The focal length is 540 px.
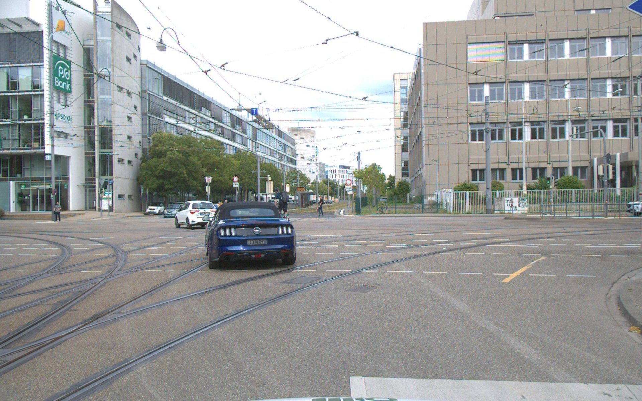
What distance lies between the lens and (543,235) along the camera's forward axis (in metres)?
18.8

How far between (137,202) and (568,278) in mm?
70904

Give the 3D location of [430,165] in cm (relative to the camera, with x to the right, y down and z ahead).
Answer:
(1266, -363, 6582)

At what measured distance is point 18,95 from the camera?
2468 inches

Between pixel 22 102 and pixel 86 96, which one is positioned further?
pixel 86 96

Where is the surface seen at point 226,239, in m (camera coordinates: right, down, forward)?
(-1.96, 0.79, 10.65)

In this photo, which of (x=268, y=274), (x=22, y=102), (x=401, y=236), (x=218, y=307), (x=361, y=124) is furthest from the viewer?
(x=22, y=102)

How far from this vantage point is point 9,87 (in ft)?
224

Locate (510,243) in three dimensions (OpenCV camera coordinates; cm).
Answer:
(541, 130, 1586)

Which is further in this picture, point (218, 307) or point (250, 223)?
point (250, 223)

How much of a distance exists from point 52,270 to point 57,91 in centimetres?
5899

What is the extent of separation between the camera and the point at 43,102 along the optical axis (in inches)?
2465

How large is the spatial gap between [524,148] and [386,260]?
5753 centimetres

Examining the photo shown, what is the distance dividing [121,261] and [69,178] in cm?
5856

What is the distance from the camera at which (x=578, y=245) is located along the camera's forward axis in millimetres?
15633

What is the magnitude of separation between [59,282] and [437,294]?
6739 millimetres

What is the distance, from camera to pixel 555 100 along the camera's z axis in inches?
2534

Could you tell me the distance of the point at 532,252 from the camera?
44.5 ft

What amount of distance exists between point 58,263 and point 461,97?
193ft

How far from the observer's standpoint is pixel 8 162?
213ft

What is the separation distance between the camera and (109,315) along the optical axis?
694 cm

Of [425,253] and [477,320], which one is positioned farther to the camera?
[425,253]

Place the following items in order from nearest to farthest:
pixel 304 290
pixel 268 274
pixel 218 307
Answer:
pixel 218 307 < pixel 304 290 < pixel 268 274
